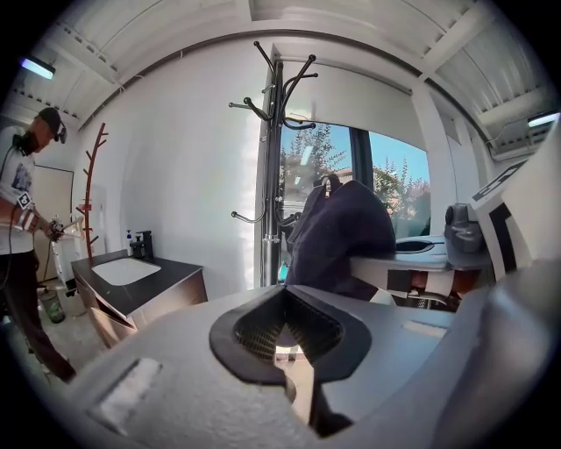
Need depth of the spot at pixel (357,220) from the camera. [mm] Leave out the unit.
117
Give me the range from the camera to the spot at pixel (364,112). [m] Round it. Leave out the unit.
0.77
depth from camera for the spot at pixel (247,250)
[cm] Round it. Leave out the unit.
65
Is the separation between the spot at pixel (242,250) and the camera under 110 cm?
yes
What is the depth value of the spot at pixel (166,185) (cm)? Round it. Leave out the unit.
63
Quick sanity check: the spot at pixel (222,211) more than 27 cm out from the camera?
yes
